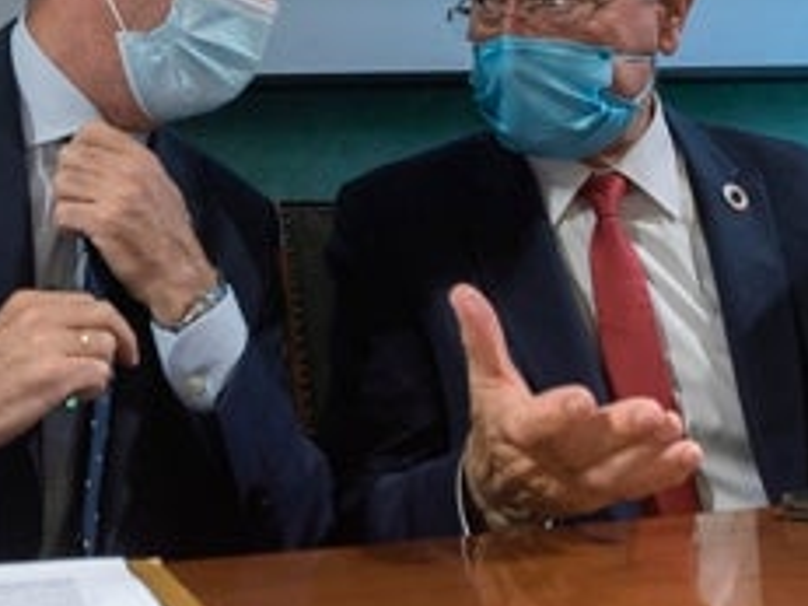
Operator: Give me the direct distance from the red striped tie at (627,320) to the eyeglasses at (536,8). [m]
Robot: 0.26 meters
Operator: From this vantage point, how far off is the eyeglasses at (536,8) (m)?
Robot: 1.75 meters
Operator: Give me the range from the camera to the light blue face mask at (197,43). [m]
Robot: 1.62 meters
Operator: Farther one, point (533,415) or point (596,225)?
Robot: point (596,225)
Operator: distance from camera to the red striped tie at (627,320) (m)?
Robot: 1.65 meters
